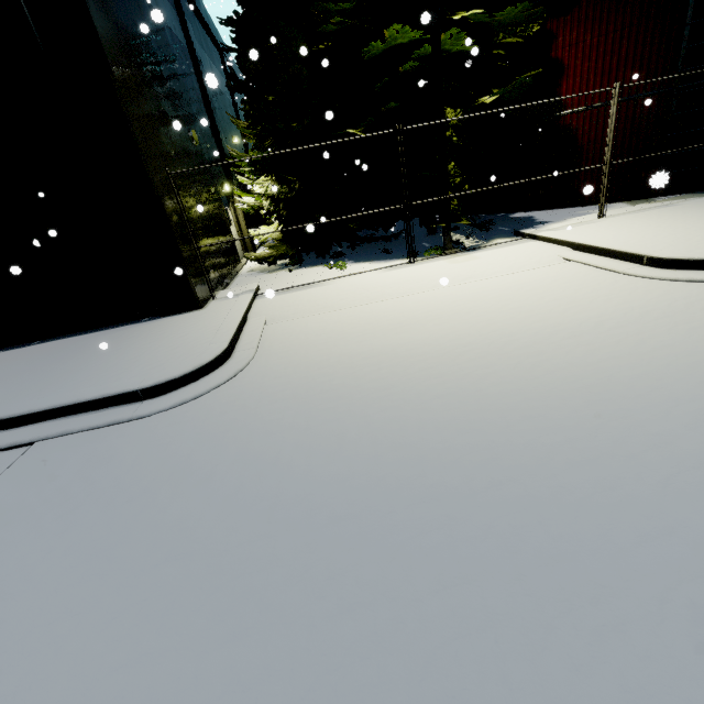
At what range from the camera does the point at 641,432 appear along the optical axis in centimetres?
294

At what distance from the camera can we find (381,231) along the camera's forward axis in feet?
51.0

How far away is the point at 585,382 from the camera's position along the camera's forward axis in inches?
144

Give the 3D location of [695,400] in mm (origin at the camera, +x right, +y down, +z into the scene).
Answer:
(3075, 438, 3148)

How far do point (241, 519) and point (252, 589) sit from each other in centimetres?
62

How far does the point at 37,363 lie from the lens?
673 centimetres

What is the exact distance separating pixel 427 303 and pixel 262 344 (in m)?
3.16

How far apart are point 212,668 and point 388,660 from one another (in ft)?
3.26

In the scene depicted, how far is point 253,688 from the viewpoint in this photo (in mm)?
1859

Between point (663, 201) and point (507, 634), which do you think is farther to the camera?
point (663, 201)

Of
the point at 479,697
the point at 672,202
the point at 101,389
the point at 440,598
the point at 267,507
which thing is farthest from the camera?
the point at 672,202

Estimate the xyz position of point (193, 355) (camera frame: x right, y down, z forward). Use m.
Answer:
(-2.53, 0.06, 5.61)

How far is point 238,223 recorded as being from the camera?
15352mm

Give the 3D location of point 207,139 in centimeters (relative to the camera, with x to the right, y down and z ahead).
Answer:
(-539, -793, 1312)

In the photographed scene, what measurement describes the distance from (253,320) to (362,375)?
363cm

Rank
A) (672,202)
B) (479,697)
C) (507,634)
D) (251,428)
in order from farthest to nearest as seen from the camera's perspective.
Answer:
(672,202)
(251,428)
(507,634)
(479,697)

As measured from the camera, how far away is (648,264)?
6129 millimetres

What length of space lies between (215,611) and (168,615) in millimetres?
318

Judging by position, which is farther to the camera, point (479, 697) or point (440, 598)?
point (440, 598)

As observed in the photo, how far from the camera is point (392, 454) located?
10.6ft

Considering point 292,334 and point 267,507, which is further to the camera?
point 292,334

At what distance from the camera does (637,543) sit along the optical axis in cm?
217

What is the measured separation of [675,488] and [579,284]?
4609 millimetres
